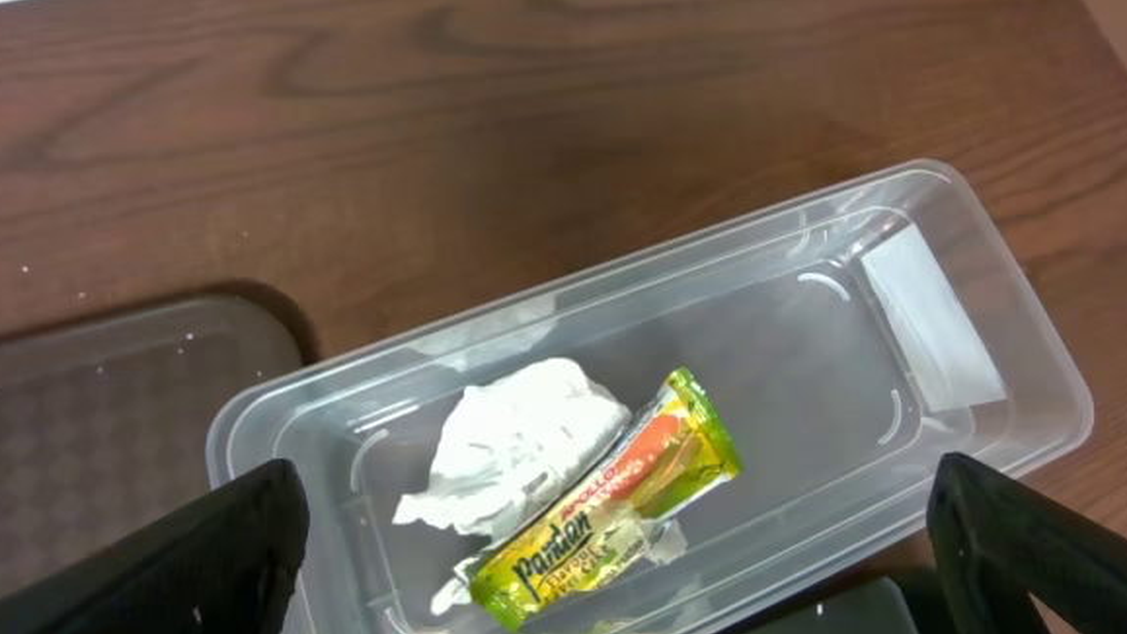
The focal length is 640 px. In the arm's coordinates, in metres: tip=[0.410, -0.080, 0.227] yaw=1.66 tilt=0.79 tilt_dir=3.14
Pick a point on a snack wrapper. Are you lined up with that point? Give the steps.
Snack wrapper: pixel (673, 457)
Spot straight below the gripper: (561, 515)
Gap right in the image ≈ 0.048 m
Gap up in the image ≈ 0.025 m
Image right, in the arm's axes = (cos(yaw), sin(yaw)) = (cos(1.66), sin(1.66)) = (-0.089, 0.996)
Image up, in the arm's axes = (-sin(yaw), cos(yaw)) = (-0.996, -0.089)
Move = gap right · image right + gap up · image up = 0.048 · (-0.089, 0.996) + 0.025 · (-0.996, -0.089) = (-0.029, 0.046) m
Goal = tip + move = (0.410, -0.080) + (-0.029, 0.046) = (0.381, -0.034) m
Length of the move = √((-0.029)² + 0.046²) = 0.054 m
Lined up (within 0.02 m)? 0.054 ≥ 0.02, so no
